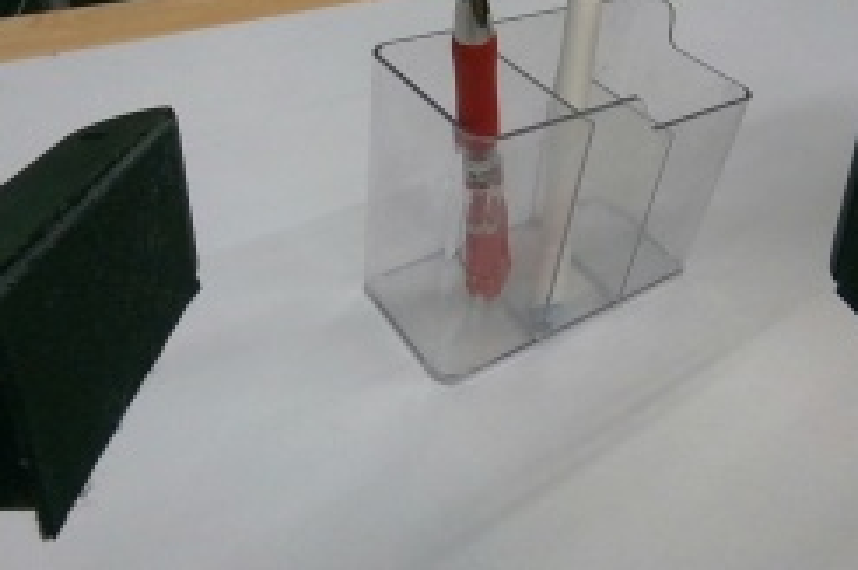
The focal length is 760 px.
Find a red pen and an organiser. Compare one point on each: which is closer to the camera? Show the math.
Red pen: pixel (478, 47), depth ~ 18.9 cm
Organiser: pixel (611, 162), depth ~ 24.4 cm
Comparison: 18.9 < 24.4
Closer: red pen
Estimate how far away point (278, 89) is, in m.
0.418
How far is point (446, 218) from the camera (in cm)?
23.1
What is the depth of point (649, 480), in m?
0.243
